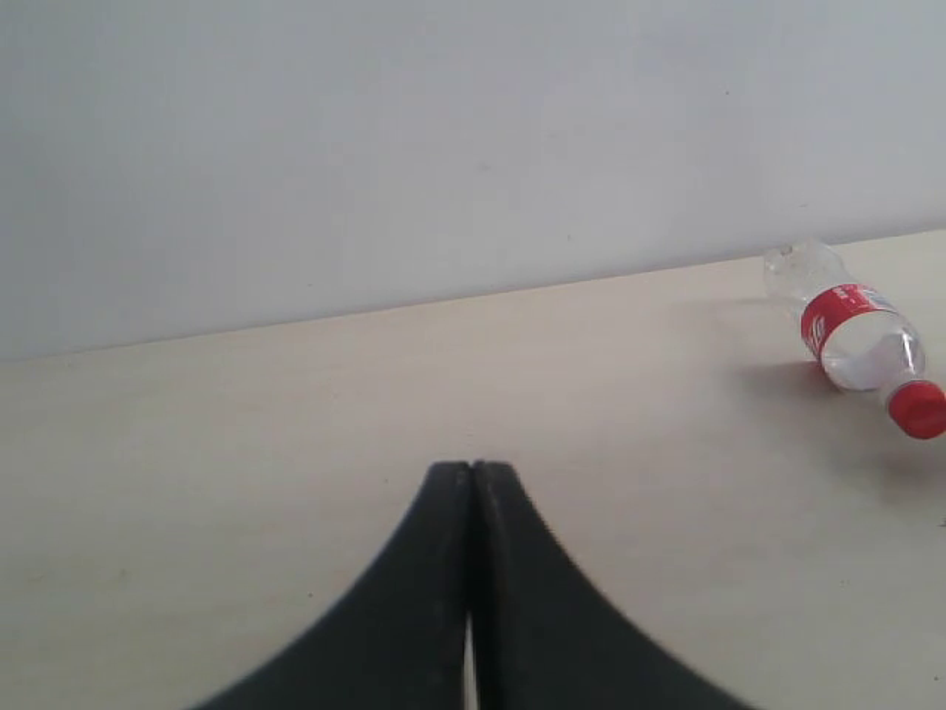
If the image were mirrored left to right before planning, on which side, left or right, would the bottle located at column 868, row 348 appear? -> left
To keep a napkin apart from the bottle located at column 868, row 348, which side of the photo, left or right, should it be placed on? -> left
